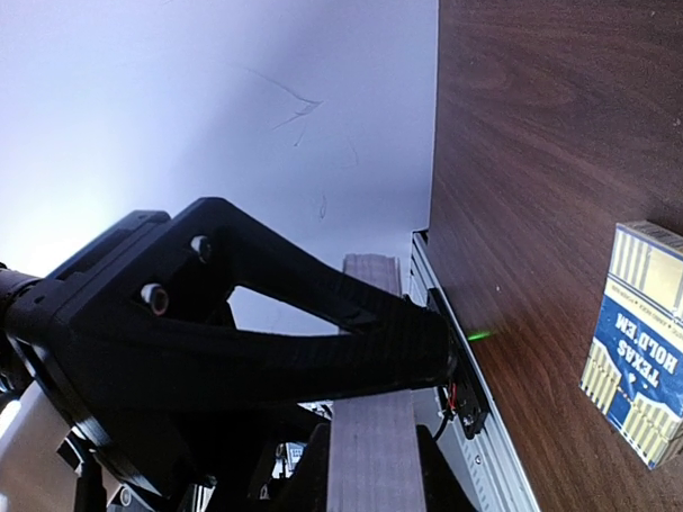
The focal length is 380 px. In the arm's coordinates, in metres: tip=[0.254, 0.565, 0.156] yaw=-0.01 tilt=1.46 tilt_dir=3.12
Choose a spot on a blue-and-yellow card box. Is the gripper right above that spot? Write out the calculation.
Blue-and-yellow card box: pixel (650, 376)
Where the gripper would land: (372, 443)
Gap right in the image ~ -0.012 m (measured in the arm's xy plane; from this camera angle, the point appears right of the landing spot)
Gap up in the image ~ -0.014 m (measured in the arm's xy plane; from this camera angle, the point appears above the landing spot)
Image right, in the arm's axes = (cos(yaw), sin(yaw)) = (cos(-0.01), sin(-0.01)) = (1.000, -0.010)
Image up, in the arm's axes = (-sin(yaw), cos(yaw)) = (0.010, 1.000)
Move = gap right * image right + gap up * image up = -0.012 * (1.000, -0.010) + (-0.014) * (0.010, 1.000) = (-0.012, -0.014) m
Goal = tip + move = (0.254, 0.565) + (-0.012, -0.014) = (0.242, 0.551) m
Length of the move = sqrt((-0.012)**2 + (-0.014)**2) = 0.018 m
Lined up (within 0.02 m)? 0.018 < 0.02, so yes
